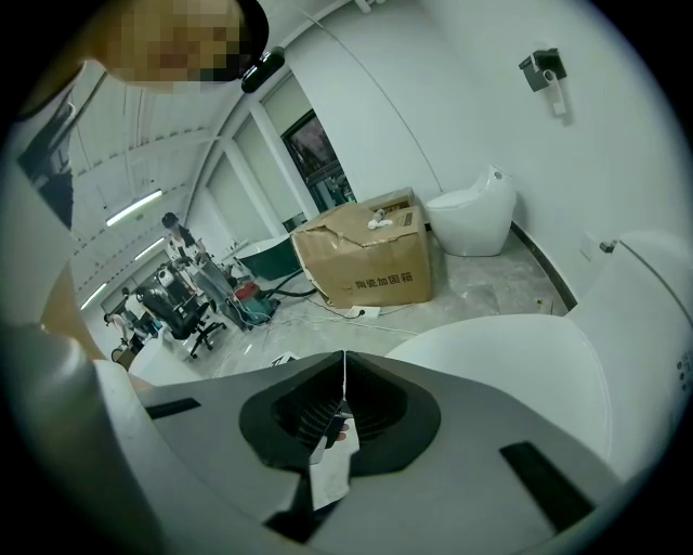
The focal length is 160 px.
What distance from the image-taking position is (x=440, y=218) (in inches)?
41.62

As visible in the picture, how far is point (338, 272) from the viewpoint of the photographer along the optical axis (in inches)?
40.98

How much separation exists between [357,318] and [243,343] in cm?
125.2

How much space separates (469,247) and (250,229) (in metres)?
3.84

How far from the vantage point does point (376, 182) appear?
1674 millimetres

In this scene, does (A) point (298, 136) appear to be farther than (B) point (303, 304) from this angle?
Yes

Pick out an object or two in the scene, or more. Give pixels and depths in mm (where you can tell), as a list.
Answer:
- brown cardboard box (368, 260): 909 mm
- lid (510, 370)

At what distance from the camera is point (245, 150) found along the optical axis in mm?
2239

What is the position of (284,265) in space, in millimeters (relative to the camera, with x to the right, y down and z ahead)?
(-959, -131, 2428)

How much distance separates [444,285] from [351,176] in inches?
60.80

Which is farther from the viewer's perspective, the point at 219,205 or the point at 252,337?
the point at 219,205

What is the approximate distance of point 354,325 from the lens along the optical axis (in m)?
1.06

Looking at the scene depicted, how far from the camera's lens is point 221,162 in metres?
2.46

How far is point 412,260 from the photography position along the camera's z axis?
0.82m

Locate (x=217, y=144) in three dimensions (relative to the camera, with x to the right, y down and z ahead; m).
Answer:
(-2.438, -2.427, 2.114)

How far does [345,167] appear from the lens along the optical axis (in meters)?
1.70

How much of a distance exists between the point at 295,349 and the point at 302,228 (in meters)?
0.86

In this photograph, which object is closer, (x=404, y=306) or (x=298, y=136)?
(x=404, y=306)
